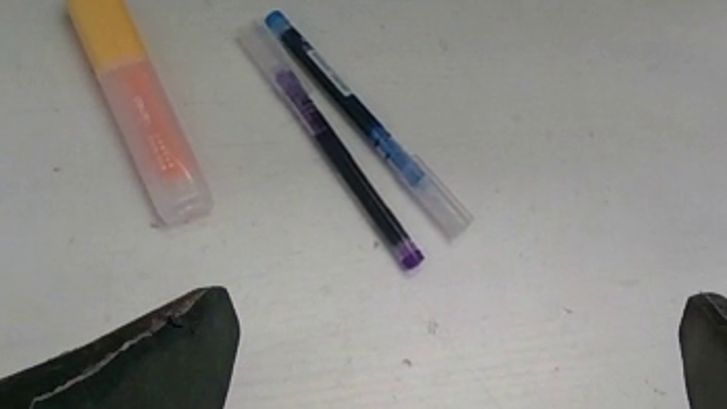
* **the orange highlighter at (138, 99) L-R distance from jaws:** 15 cm left
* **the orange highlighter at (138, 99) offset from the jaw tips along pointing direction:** 18 cm
